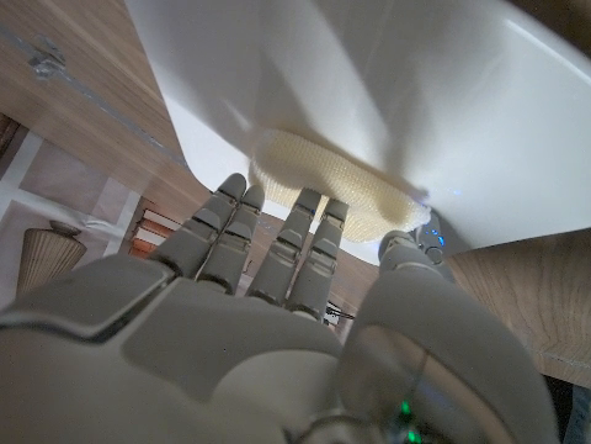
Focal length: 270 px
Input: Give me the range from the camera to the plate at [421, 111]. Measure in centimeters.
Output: 10.1
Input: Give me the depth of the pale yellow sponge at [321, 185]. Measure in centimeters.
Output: 14.0
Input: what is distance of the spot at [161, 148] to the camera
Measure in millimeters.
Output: 271
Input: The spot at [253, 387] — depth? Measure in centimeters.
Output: 5.1
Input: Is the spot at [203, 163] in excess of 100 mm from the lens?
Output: Yes
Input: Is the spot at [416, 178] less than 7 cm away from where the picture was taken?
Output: No
